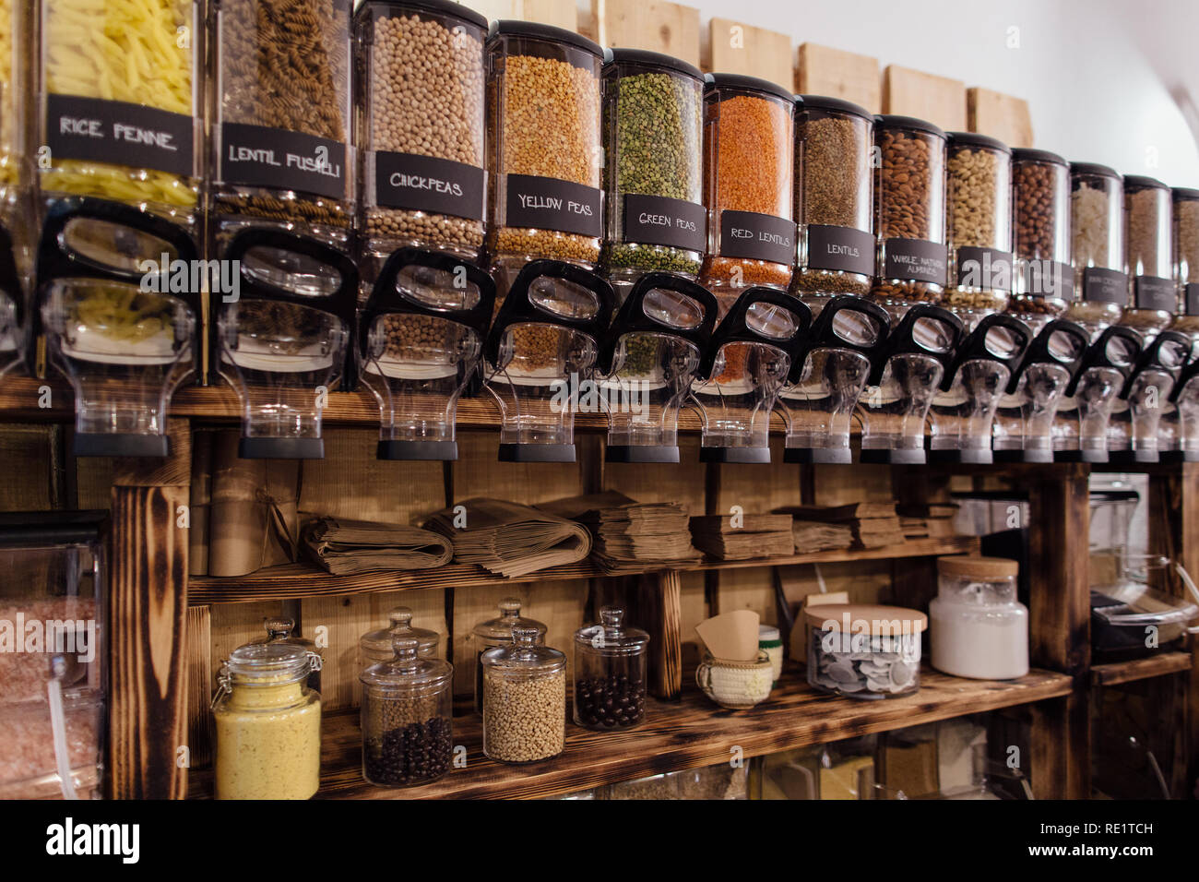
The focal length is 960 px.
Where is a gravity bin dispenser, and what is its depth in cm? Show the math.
Location: (119, 320)
Edges: (104, 200), (133, 455)
Size in the image = sqrt((133 - 104)^2 + (455 - 200)^2) = 257 px
Actual size ≈ 25.6 cm
Depth = focal length * actual size / size in the image = 960 * 25.6 / 257 = 95.6 cm
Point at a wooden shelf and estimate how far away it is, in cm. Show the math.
Location: (675, 739)
Edges: (195, 793), (1065, 685)
Size in the image = sqrt((1065 - 195)^2 + (793 - 685)^2) = 877 px
Actual size ≈ 130.9 cm
Depth = focal length * actual size / size in the image = 960 * 130.9 / 877 = 143.3 cm
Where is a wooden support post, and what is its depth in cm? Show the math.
Location: (148, 622)
Edges: (144, 798), (172, 420)
Size in the image = sqrt((172 - 144)^2 + (798 - 420)^2) = 379 px
Actual size ≈ 41.9 cm
Depth = focal length * actual size / size in the image = 960 * 41.9 / 379 = 106.1 cm
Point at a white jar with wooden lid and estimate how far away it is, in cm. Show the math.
Location: (979, 619)
Edges: (967, 557), (988, 679)
Size in the image = sqrt((988 - 967)^2 + (679 - 557)^2) = 124 px
Actual size ≈ 22.6 cm
Depth = focal length * actual size / size in the image = 960 * 22.6 / 124 = 175.0 cm
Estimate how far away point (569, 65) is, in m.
1.18
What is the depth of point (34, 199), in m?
0.95
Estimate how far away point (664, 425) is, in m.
1.26
